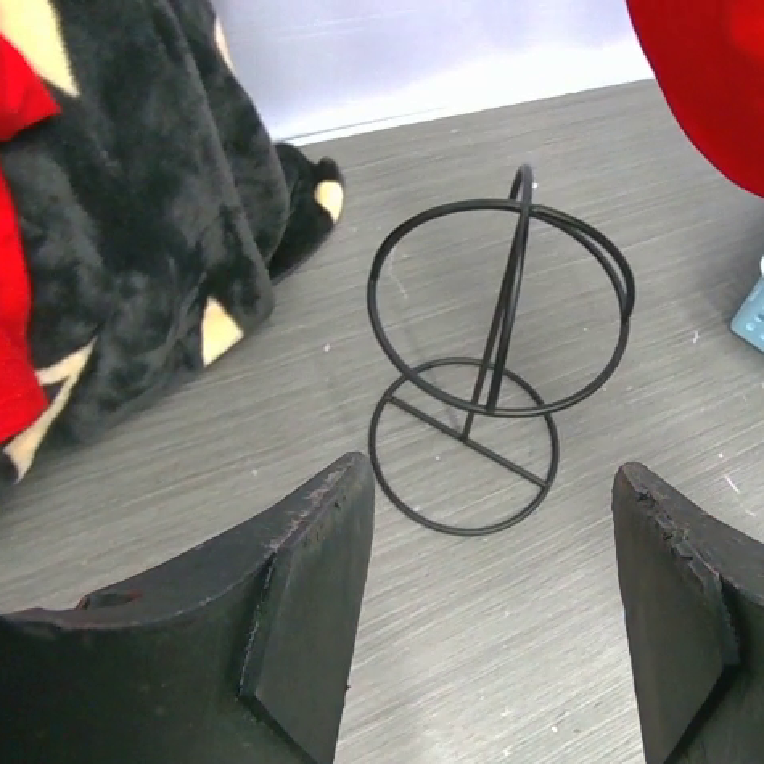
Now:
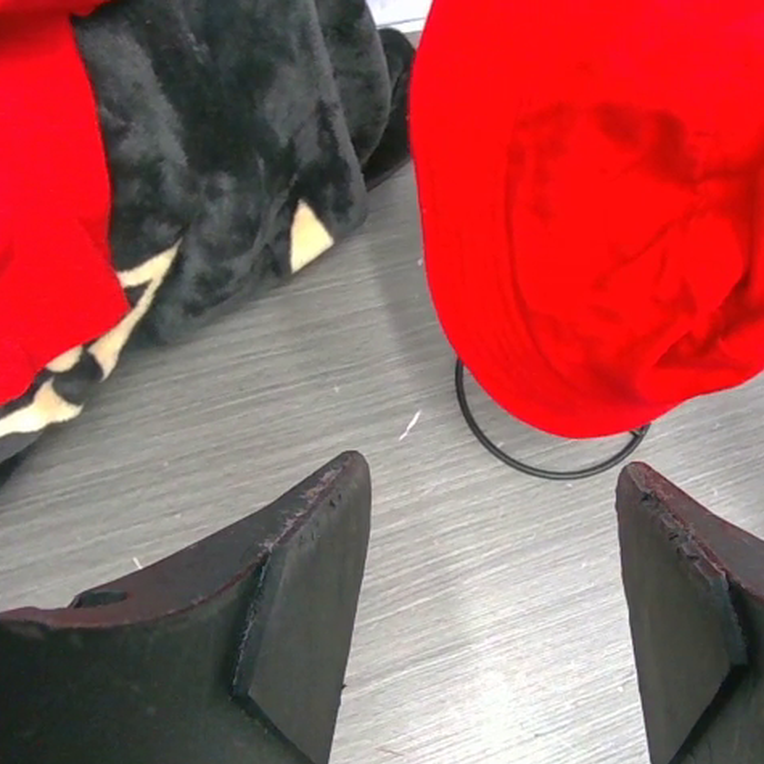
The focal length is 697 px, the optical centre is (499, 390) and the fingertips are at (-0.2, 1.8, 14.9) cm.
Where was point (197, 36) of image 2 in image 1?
[109, 153]
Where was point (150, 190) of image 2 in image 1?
[66, 292]
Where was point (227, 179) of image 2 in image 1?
[140, 277]
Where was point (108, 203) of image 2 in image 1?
[27, 305]
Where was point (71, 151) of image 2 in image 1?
out of view
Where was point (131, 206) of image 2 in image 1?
[48, 307]
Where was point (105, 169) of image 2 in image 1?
[24, 274]
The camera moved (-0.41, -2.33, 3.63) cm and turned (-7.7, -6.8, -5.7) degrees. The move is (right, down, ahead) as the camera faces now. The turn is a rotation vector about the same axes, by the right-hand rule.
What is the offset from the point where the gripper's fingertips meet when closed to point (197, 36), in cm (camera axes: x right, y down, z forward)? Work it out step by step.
Match in image 1: (109, 153)
Lens distortion: small
Without the rotation = (109, 153) rotated by (7.7, 6.8, 5.7) degrees = (222, 25)
Shift in x = 222 − 197 = 25 px
Pixels from centre = 222 − 499 = -277 px
Depth = (focal length × move right − pixels from centre × move ahead) / shift = (697 × (-0.41) − (-277) × 3.63) / 25 = (-285.77 − (-1005.51)) / 25 = 719.74 / 25 = 28.8 cm
Right of the camera ≈ -12.6 cm
Down from the camera ≈ -14.8 cm
Offset = (right, down, depth) − fingertips = (-12.6, -14.8, 28.8) − (-0.2, 1.8, 14.9) = (-12.4, -16.6, 13.9) cm
Between the fingers? no
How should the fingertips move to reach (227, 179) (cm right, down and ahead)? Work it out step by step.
Match in image 1: (140, 277)
Lens distortion: small
Without the rotation = (140, 277) rotated by (7.7, 6.8, 5.7) degrees = (246, 156)
Shift in y = 156 − 179 = -23 px
Pixels from centre = 156 − 390 = -234 px
Depth = (focal length × move down − pixels from centre × move ahead) / shift = (697 × (-2.33) − (-234) × 3.63) / (-23) = (-1624.01 − (-849.42)) / (-23) = -774.59 / (-23) = 33.7 cm
Right of the camera = (x − centre x) × depth / focal length = (227 − 499) × 33.7 / 697 = -13.2 cm
Down from the camera = (y − centre y) × depth / focal length = (179 − 390) × 33.7 / 697 = -10.2 cm
Offset = (right, down, depth) − fingertips = (-13.2, -10.2, 33.7) − (-0.2, 1.8, 14.9) = (-13.0, -12.0, 18.8) cm
Between the fingers? no
